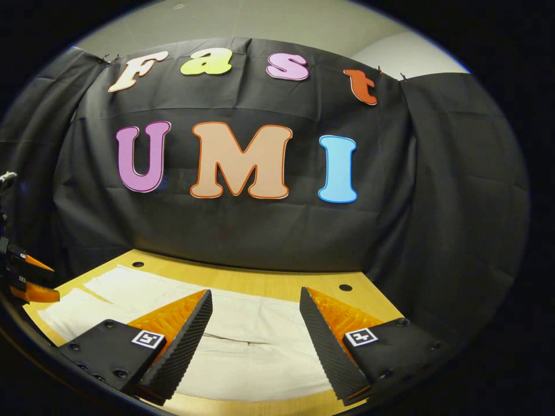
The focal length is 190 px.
Along the viewing direction, how far away is pixel (x=243, y=138)? Tell me briefly.

Approximately 578 mm.

I need to know which is nearer the camera, pixel (x=191, y=91) or pixel (x=405, y=248). Answer in a sentence.

Pixel (x=191, y=91) is the nearer one.

Work out how far pixel (x=189, y=112) is from the camera's viewpoint. Tell me briefly.

About 531 mm from the camera.

Give the depth of pixel (x=175, y=221) relative to the camera. Tell me briefly.

606 mm from the camera.

Next, the distance between pixel (x=313, y=162) and pixel (x=175, y=221). Tell me briefly.

Best guess: 557 mm.

From where this photo was taken, how far away is pixel (x=313, y=162)? Answer in a sentence.

That's 634 mm.

Work out how far pixel (x=384, y=206) is from the camera's viewpoint. Tell me briefly.

Somewhere near 707 mm.

I need the actual distance from pixel (x=384, y=206) to pixel (x=191, y=91), not the on-screen one. Tell me briefly.

Close to 949 mm.

